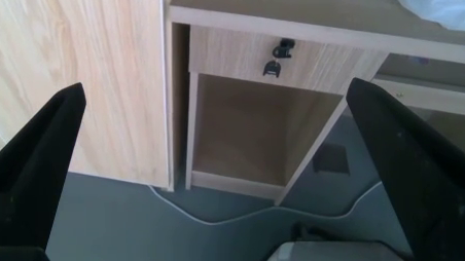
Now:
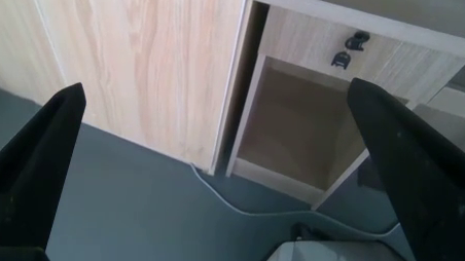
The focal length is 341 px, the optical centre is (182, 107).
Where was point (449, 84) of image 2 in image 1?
[376, 76]
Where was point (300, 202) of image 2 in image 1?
[263, 200]
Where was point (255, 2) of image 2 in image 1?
[174, 23]
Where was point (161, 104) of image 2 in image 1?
[101, 134]
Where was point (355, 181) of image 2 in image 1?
[311, 169]
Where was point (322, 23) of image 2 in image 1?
[246, 35]
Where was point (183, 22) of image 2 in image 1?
[103, 52]
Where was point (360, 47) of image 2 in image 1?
[288, 54]
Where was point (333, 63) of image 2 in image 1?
[265, 72]
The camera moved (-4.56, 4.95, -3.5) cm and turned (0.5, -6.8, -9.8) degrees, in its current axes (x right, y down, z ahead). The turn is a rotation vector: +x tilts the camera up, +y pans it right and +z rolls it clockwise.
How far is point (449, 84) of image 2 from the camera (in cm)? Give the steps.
In image 1: (376, 76)
Lens distortion: small
Without the rotation = (376, 76) rotated by (-0.5, 6.8, 9.8) degrees = (436, 116)
Shift in y = 116 - 84 = 32 px
Pixels from centre = 116 - 107 = 9 px
Depth = (focal length * move down - pixels from centre * move ahead) / shift = (341 * 4.95 - 9 * (-3.5)) / 32 = (1687.95 - (-31.5)) / 32 = 1719.45 / 32 = 53.7 cm
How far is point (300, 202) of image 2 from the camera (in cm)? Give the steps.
In image 1: (263, 200)
Lens distortion: small
Without the rotation = (263, 200) rotated by (-0.5, 6.8, 9.8) degrees = (289, 223)
Shift in y = 223 - 202 = 21 px
Pixels from centre = 223 - 107 = 116 px
Depth = (focal length * move down - pixels from centre * move ahead) / shift = (341 * 4.95 - 116 * (-3.5)) / 21 = (1687.95 - (-406)) / 21 = 2093.95 / 21 = 99.7 cm
